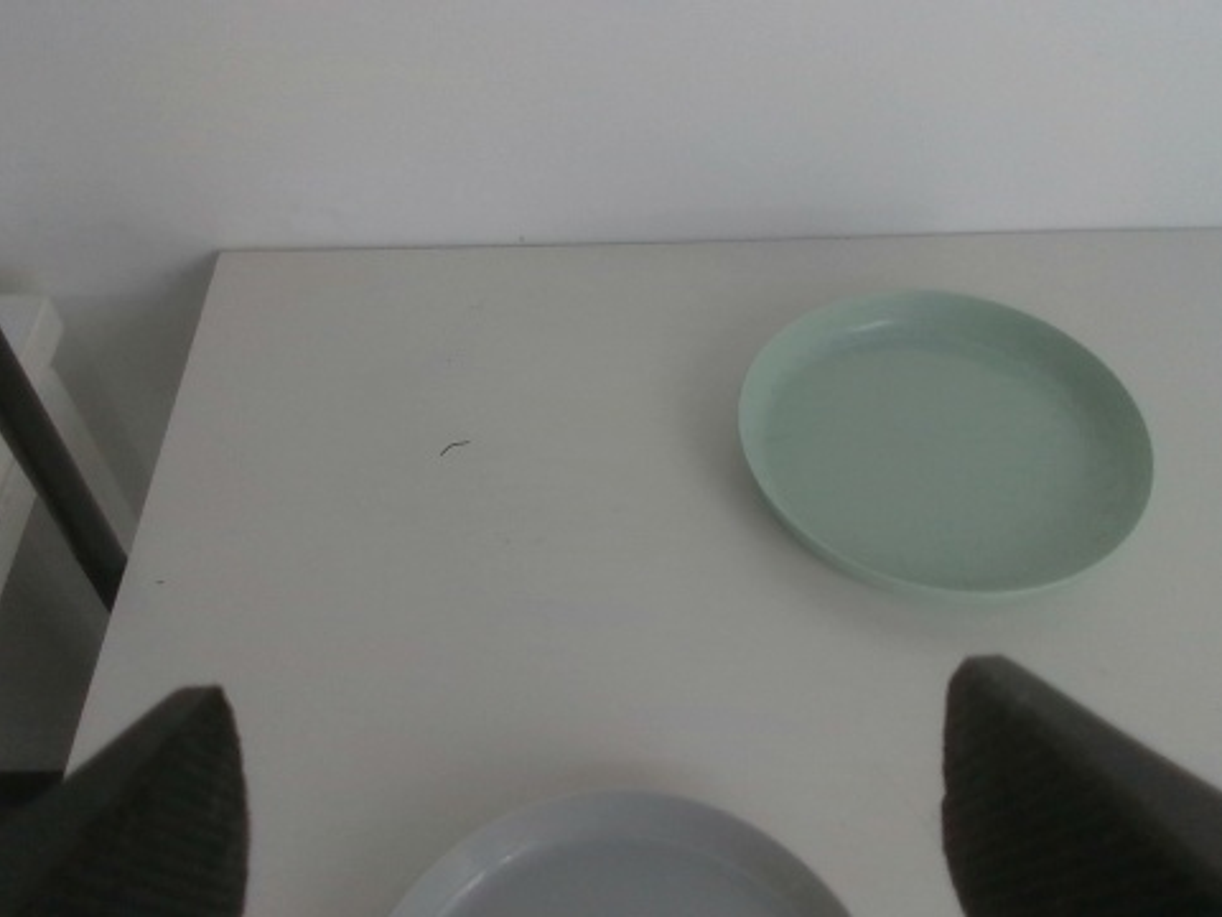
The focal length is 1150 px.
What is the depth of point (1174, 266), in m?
0.665
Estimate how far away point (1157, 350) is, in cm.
62.2
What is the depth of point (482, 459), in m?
0.573
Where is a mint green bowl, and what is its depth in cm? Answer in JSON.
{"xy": [943, 429], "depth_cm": 58.5}
